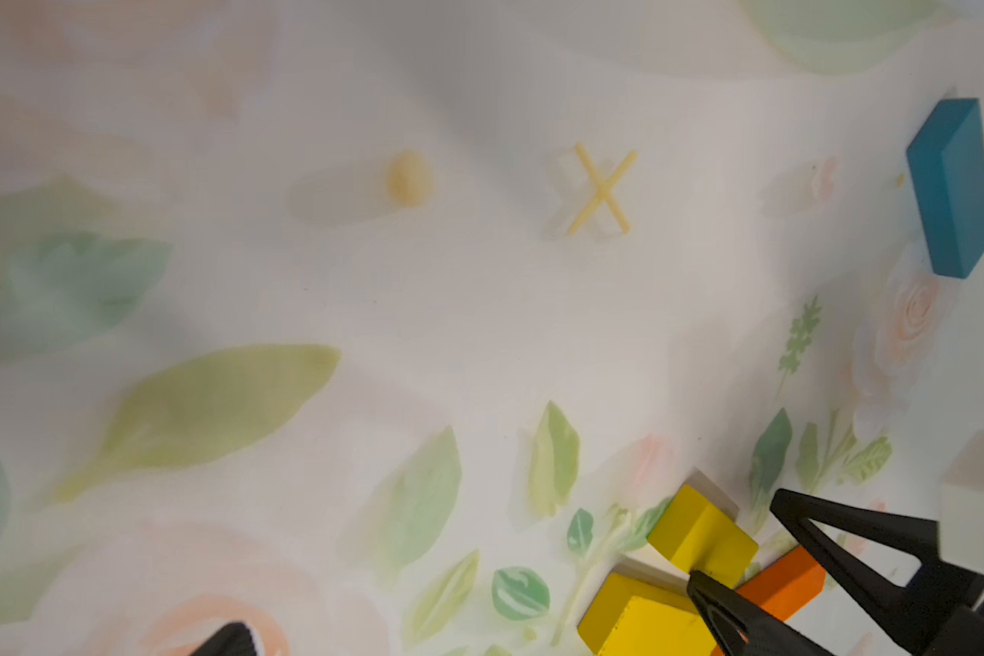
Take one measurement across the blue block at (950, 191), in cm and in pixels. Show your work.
Actual size ≈ 8.8 cm
Edges: (940, 102), (961, 278)
Size in the image = √((961 − 940)² + (278 − 102)²) = 177 px
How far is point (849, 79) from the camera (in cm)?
19.6
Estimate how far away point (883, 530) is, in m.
0.24
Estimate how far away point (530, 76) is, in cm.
13.3
